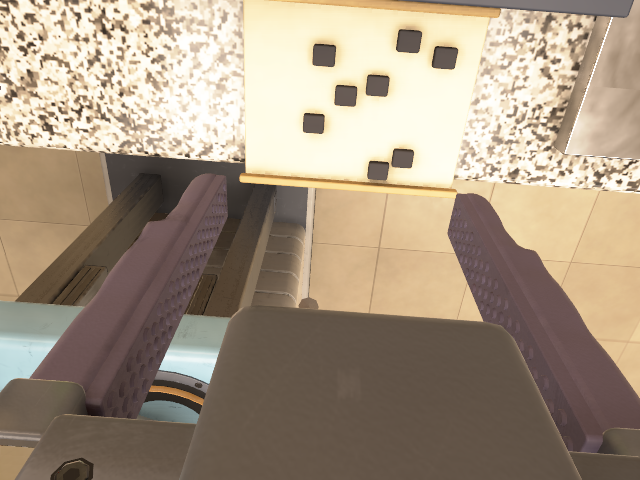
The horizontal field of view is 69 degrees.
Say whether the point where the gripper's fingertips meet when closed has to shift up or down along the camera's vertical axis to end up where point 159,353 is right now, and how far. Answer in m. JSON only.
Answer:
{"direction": "down", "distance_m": 0.038}

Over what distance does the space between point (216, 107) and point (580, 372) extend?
0.38m

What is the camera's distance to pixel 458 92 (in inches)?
15.06

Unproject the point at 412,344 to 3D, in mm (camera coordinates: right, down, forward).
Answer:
(9, 11, 47)

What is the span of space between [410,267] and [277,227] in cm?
56.3

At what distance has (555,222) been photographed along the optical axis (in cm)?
147.3

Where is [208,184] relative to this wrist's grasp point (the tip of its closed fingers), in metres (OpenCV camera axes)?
(-0.044, -0.006, -0.014)

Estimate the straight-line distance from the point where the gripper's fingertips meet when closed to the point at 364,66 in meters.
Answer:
0.24

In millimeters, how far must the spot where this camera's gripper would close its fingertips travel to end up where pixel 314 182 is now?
253

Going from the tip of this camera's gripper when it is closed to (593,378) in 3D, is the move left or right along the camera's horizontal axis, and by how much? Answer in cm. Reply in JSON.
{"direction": "right", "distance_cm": 4.5}

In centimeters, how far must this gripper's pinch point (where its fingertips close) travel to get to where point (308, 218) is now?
108.2

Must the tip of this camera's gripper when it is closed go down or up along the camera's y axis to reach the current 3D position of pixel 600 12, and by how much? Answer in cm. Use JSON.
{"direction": "up", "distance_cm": 12.9}

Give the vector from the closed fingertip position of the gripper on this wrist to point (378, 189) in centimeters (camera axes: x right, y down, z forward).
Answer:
(4.6, -3.3, 25.1)

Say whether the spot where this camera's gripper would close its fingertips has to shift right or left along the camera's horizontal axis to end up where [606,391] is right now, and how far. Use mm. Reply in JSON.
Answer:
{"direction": "right", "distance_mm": 46}

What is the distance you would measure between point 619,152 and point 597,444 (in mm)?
394

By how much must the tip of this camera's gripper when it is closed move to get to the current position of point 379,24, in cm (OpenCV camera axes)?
(3.9, -15.4, 19.1)

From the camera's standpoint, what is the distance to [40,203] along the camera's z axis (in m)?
1.50

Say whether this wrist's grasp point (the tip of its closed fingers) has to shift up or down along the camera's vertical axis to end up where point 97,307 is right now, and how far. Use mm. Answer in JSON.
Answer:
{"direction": "down", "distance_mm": 27}

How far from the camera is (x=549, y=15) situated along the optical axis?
36.3 centimetres

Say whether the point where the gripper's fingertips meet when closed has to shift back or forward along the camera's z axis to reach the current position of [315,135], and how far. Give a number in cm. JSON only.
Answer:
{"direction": "forward", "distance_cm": 23.7}
